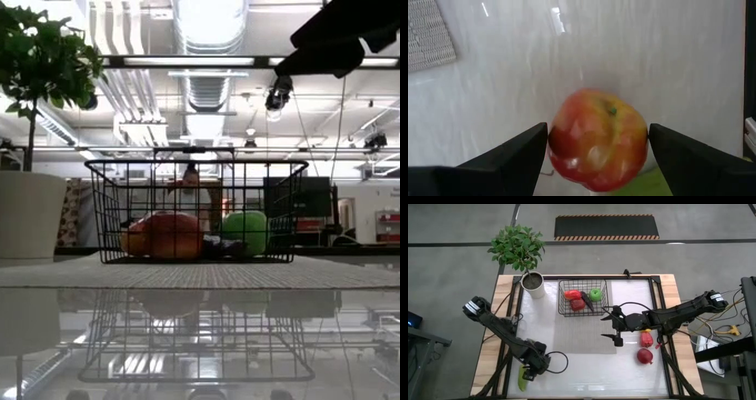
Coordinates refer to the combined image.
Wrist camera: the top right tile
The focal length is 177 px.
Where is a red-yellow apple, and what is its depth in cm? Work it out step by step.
Pixel: (571, 142)
Endpoints: (554, 119), (644, 162)
Size in pixels = √((644 - 554)² + (162 - 119)²) = 100 px
Real size ≈ 5.8 cm
Distance = focal length · real size / size in pixels = 177 · 5.8 / 100 = 10.3 cm
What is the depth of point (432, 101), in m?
0.13
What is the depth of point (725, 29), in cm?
15.7
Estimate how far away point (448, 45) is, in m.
0.12
